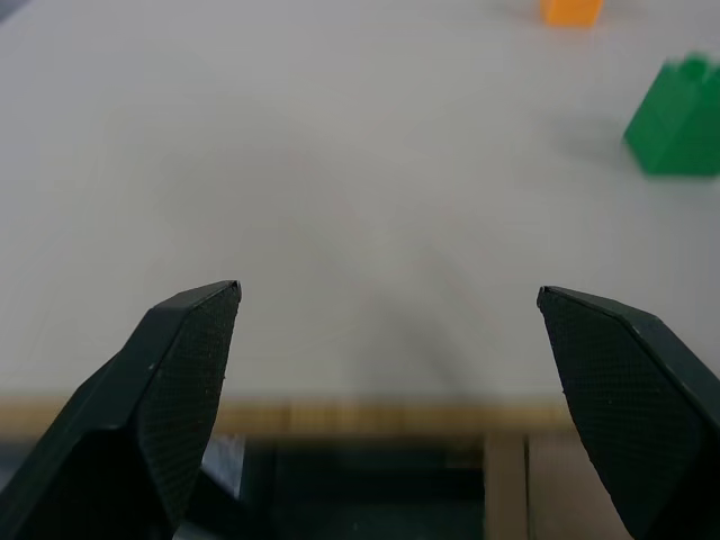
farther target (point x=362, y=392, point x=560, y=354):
Point x=362, y=392
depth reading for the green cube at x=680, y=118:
175 mm
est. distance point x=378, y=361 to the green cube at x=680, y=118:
155 mm
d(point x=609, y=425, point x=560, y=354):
21 mm
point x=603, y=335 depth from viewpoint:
77 mm
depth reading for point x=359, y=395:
135 mm
